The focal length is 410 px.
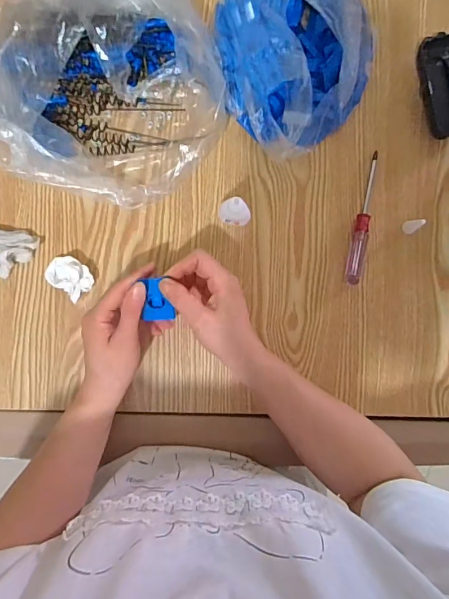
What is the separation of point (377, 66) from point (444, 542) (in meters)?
0.479

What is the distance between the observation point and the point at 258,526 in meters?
0.333

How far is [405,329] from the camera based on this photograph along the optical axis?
47.3cm

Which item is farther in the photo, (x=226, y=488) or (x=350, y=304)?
(x=350, y=304)

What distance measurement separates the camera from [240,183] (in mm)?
469

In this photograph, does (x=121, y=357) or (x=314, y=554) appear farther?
(x=121, y=357)

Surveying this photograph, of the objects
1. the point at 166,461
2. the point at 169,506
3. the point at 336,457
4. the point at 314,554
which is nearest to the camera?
the point at 314,554

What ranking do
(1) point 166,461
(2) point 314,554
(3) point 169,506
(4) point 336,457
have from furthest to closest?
(1) point 166,461 > (4) point 336,457 > (3) point 169,506 > (2) point 314,554

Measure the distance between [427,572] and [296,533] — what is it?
92mm

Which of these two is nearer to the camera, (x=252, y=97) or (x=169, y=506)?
(x=169, y=506)

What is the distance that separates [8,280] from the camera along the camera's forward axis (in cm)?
45.5

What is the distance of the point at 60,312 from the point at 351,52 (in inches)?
15.97

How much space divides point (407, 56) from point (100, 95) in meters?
0.354

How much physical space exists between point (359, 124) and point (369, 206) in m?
0.096

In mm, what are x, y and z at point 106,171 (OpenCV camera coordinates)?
(-130, -142, 457)

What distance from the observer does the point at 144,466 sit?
17.54 inches

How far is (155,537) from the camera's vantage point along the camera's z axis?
12.44 inches

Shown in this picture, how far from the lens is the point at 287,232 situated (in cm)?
47.0

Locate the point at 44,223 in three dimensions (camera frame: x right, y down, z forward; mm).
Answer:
(-201, -85, 463)

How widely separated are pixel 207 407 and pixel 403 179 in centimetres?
34.4

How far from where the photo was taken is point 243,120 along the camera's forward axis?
44.9 centimetres

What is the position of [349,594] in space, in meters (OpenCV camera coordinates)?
(0.084, 0.199, 0.279)

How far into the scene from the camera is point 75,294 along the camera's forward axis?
44.9cm
